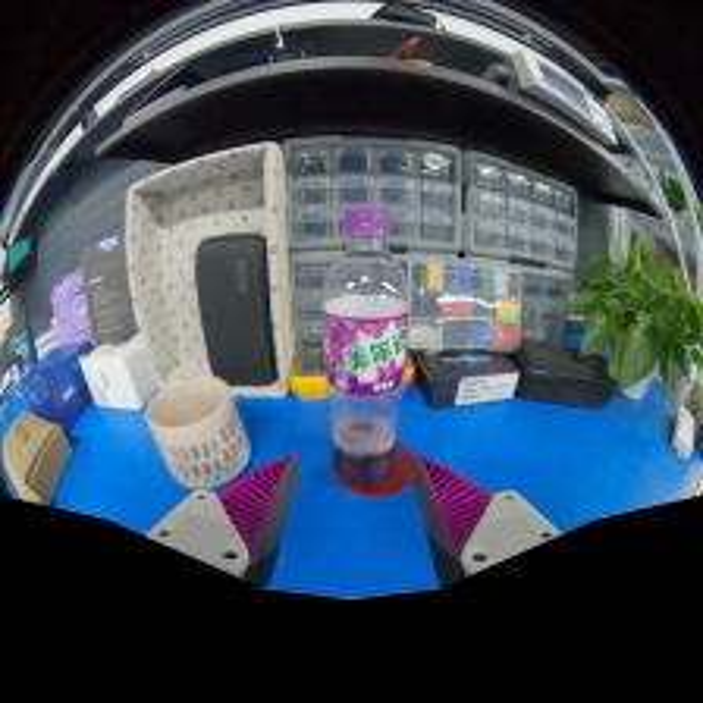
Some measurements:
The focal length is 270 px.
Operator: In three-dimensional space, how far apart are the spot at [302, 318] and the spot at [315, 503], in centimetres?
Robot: 29.1 centimeters
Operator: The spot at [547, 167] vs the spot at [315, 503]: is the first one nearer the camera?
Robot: No
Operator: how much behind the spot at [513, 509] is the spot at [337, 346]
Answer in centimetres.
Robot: 10.3 centimeters
